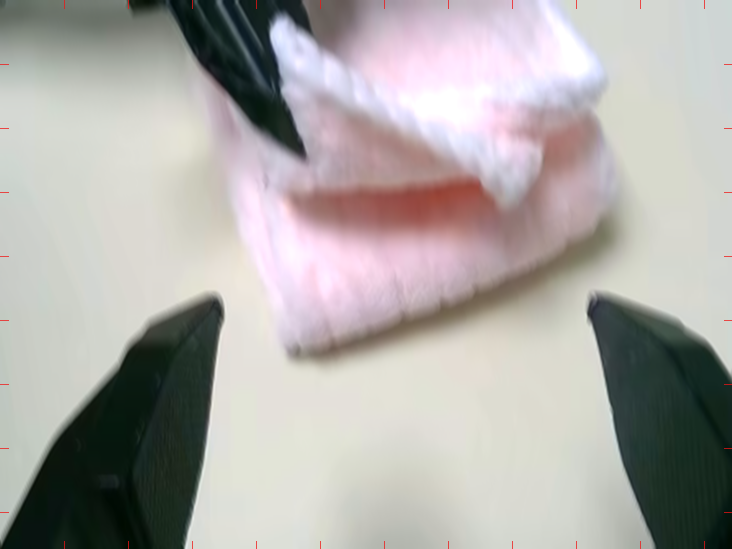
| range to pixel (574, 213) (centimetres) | 25.5 |
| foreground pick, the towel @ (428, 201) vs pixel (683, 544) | pixel (683, 544) |
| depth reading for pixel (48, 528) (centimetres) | 7.2 |
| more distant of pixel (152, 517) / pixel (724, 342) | pixel (724, 342) |
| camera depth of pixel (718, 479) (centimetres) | 8.0 |
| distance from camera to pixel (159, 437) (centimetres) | 9.0 |
